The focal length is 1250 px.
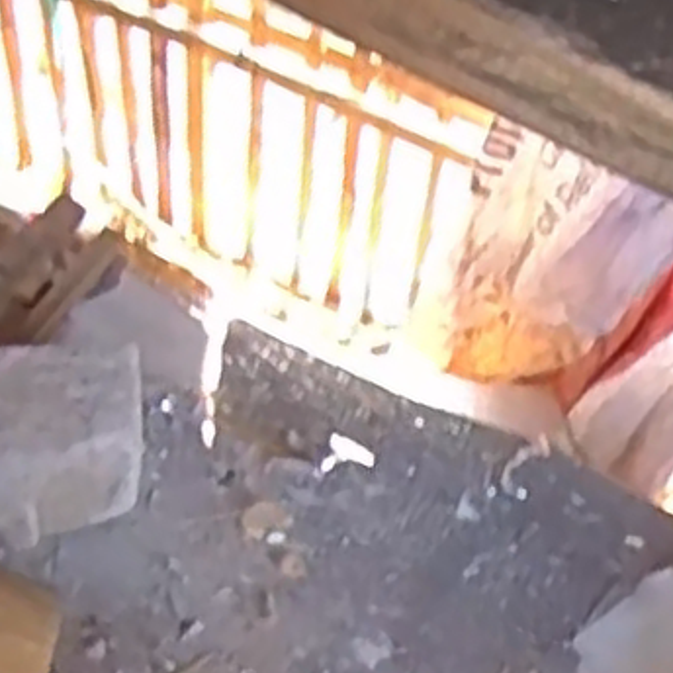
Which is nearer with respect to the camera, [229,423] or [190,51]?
[229,423]

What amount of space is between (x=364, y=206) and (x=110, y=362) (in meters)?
1.05

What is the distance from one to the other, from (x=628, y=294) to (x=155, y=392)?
26.67 inches

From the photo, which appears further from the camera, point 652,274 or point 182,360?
point 652,274

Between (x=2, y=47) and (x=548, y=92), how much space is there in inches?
45.05

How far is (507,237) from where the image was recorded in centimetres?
152.6

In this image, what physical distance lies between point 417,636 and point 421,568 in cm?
5.6

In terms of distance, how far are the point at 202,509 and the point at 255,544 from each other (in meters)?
0.05

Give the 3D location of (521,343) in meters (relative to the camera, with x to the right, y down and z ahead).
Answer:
(0.228, 0.009, 1.579)

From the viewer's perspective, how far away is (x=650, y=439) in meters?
1.45

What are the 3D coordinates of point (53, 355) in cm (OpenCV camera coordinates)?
(-20.5, 1.3, 89.5)

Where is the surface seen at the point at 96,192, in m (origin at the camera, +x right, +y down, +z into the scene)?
(-0.413, -0.248, 2.142)

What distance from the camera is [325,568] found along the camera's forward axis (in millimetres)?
861

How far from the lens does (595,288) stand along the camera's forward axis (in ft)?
4.80

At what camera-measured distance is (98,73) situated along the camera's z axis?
6.585ft

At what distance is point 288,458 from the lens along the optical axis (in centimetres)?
93.2

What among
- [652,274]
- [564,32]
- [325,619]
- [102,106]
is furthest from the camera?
[102,106]

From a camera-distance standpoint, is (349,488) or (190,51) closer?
(349,488)

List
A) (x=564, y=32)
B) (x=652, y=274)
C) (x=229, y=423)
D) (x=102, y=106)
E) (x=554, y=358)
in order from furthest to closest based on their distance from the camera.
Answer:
(x=102, y=106), (x=554, y=358), (x=652, y=274), (x=564, y=32), (x=229, y=423)

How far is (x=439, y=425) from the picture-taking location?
3.262 ft

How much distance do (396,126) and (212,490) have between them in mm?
931

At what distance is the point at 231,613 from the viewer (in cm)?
82.0

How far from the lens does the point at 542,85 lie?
1324 mm
